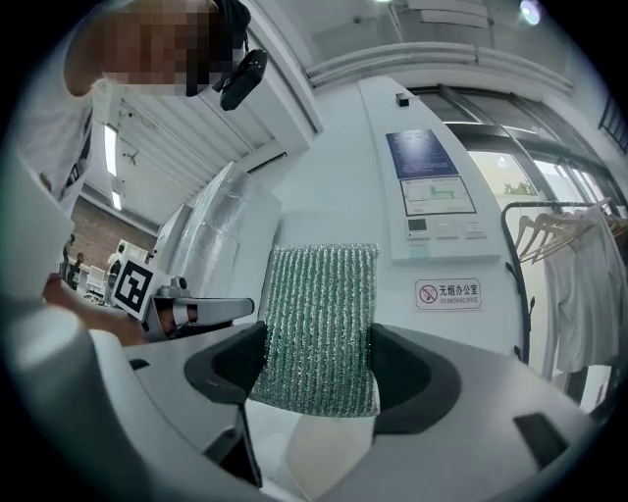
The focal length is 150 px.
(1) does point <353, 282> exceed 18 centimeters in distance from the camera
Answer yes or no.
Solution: no
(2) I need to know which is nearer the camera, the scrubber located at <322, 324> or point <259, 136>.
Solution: the scrubber located at <322, 324>
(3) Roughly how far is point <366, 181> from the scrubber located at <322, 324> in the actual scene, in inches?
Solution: 32 inches
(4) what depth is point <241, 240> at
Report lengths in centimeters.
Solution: 57 centimeters
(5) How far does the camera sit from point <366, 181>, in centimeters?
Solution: 72 centimeters
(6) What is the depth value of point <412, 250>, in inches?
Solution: 19 inches
